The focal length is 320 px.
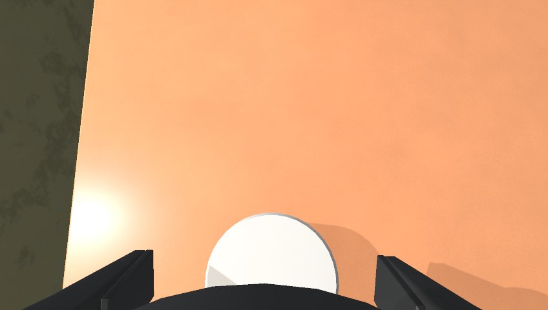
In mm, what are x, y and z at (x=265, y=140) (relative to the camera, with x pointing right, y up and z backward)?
(-4, 8, -173)

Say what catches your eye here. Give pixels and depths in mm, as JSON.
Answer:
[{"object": "cylinder", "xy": [273, 255], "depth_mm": 123}]

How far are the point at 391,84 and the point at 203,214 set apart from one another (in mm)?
123

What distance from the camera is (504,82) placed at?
0.567 feet

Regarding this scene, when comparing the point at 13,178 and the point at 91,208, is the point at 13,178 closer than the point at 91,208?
No

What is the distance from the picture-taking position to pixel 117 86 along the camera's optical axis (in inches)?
7.46

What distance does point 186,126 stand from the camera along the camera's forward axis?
17.9cm

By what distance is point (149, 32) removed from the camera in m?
0.20

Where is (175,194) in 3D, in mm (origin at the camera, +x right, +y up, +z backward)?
(-52, -21, -169)

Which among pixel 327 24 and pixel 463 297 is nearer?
pixel 463 297

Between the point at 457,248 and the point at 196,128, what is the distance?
0.477ft

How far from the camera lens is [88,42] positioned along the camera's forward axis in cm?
74.3

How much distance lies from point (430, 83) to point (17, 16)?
67.2 centimetres

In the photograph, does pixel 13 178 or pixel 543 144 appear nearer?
pixel 543 144

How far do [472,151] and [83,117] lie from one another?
21.4 centimetres

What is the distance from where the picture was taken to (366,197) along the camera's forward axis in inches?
6.35

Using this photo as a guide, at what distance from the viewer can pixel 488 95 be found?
171 mm

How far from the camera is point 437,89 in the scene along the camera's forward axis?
17.4 centimetres
